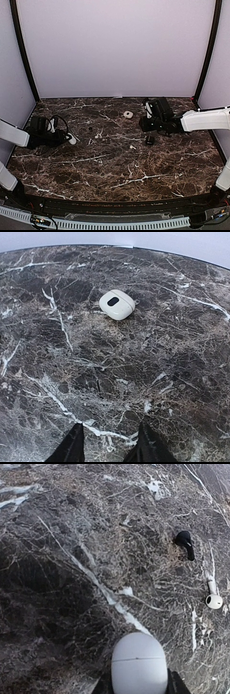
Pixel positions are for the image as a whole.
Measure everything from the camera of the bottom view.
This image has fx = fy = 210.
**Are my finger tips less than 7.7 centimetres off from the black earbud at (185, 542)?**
no

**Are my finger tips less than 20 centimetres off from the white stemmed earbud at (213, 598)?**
yes

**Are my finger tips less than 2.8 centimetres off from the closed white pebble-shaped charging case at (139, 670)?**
yes

